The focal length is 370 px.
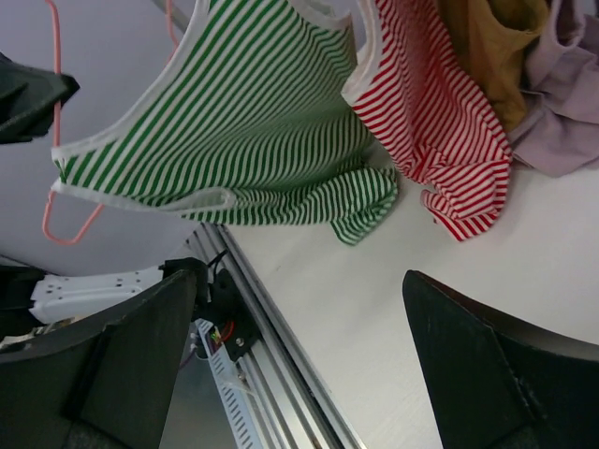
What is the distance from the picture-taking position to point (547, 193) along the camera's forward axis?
426mm

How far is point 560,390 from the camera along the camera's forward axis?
2.33 inches

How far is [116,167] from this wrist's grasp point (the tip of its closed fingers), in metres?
0.272

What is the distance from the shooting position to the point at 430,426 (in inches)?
15.28

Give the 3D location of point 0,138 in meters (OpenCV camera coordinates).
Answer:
(-0.267, -0.079, 0.320)

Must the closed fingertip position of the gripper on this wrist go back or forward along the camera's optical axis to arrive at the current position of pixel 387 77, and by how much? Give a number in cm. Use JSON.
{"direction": "forward", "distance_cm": 22.1}

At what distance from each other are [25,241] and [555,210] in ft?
3.057

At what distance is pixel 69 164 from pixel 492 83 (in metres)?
0.476

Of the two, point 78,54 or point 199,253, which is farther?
point 199,253

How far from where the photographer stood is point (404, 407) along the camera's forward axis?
414 millimetres

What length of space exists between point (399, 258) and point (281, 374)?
0.245 m

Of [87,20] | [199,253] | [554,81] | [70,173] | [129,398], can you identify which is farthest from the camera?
[199,253]

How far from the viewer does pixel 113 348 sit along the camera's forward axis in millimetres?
84

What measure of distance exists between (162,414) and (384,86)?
35.5 cm

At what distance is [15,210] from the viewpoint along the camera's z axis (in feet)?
2.354

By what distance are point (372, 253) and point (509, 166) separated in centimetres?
21.3

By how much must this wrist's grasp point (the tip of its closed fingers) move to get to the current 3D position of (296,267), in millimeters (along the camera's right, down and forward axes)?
(-10, 48, 484)

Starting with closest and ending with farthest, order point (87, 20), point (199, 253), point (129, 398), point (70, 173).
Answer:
point (129, 398) → point (70, 173) → point (87, 20) → point (199, 253)

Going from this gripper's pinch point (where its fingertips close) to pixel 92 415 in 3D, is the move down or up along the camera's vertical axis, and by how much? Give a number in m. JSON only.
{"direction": "down", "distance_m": 0.020}

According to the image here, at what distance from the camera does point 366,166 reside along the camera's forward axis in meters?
0.606

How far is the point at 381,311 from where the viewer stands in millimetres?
490

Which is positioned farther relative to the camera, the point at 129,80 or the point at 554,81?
the point at 129,80

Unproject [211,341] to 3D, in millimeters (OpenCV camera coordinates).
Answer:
(-169, 210, 678)

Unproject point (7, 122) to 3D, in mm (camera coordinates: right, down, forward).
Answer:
(-259, -93, 316)

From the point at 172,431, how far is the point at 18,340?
0.288 metres

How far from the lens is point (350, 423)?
0.445 metres

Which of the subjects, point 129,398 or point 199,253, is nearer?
point 129,398
